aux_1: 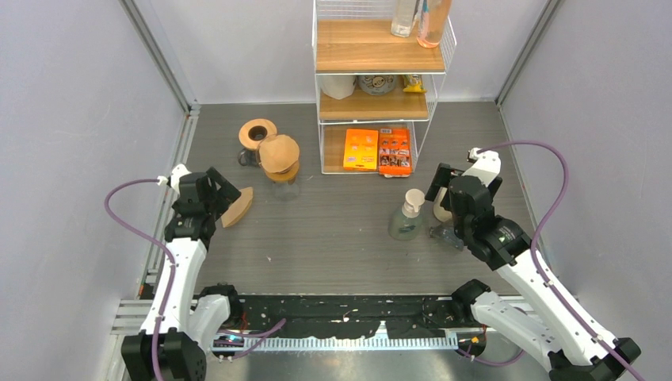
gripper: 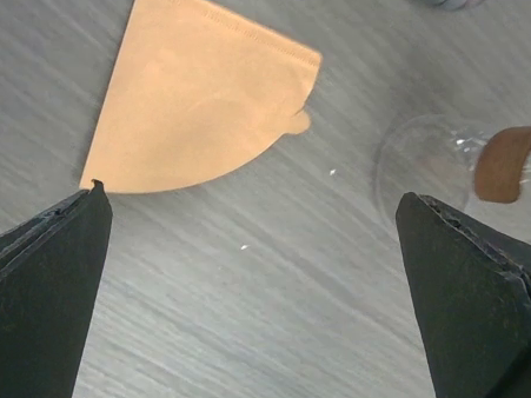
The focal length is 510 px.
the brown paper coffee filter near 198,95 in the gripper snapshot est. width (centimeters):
10.2
